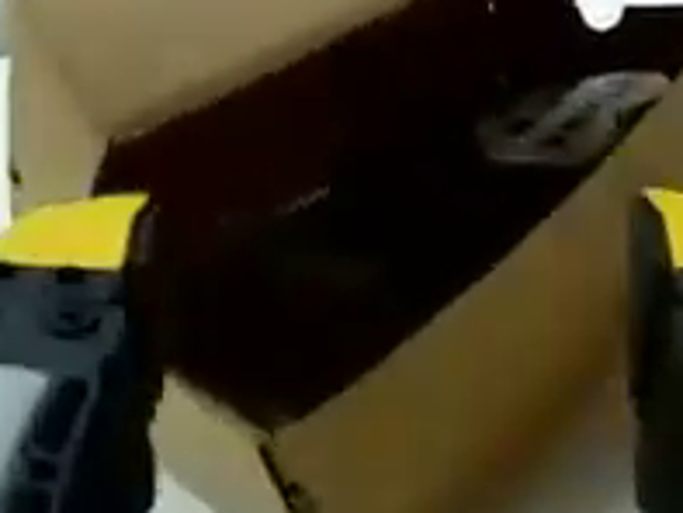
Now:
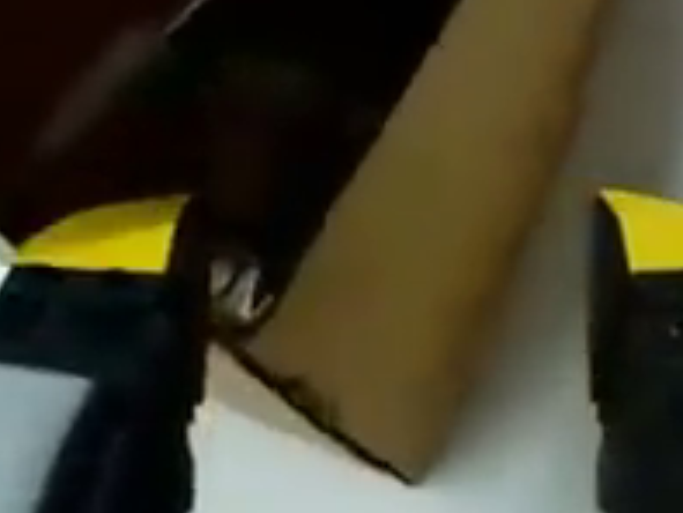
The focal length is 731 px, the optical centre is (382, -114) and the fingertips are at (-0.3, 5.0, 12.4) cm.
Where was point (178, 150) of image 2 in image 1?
[245, 310]
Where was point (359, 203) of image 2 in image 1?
[385, 379]
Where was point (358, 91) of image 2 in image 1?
[412, 295]
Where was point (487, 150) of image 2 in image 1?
[516, 366]
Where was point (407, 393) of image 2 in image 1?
out of view
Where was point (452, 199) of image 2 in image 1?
[474, 394]
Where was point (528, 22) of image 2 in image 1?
[585, 271]
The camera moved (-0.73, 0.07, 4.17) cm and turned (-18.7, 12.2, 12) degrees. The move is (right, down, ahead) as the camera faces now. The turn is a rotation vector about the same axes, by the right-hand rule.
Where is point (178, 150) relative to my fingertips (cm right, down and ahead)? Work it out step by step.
Match in image 1: (245, 310)
Lens distortion: too large to triangulate
Depth: about 19.8 cm
Right of the camera: about -6.0 cm
Down from the camera: about 7.7 cm
Offset = (right, down, depth) - fingertips = (-6.0, 7.7, 19.8) - (-0.3, 5.0, 12.4) = (-5.7, 2.7, 7.4) cm
Would the fingertips close on that exact spot? no
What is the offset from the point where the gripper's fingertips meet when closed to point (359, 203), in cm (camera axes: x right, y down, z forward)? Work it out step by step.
Match in image 1: (385, 379)
Lens distortion: too large to triangulate
Depth: about 12.7 cm
Right of the camera: about -0.4 cm
Down from the camera: about 5.9 cm
Offset = (right, down, depth) - fingertips = (-0.4, 5.9, 12.7) - (-0.3, 5.0, 12.4) = (-0.1, 0.9, 0.3) cm
Would the fingertips close on that exact spot? yes
